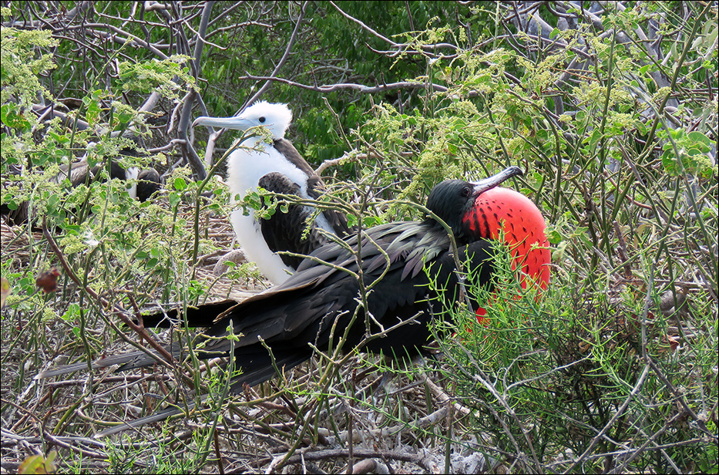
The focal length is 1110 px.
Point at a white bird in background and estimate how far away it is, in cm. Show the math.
Pixel: (274, 180)
Endpoints: (251, 106), (293, 272)
Size in the image = √((293 − 251)² + (272 − 106)²) = 171 px
Real size ≈ 28.0 cm
Distance from the camera = focal length × real size ÷ size in the image = 1110 × 28.0 ÷ 171 = 181.8 cm
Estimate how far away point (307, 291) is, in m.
1.426
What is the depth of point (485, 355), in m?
1.151
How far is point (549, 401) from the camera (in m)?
1.135
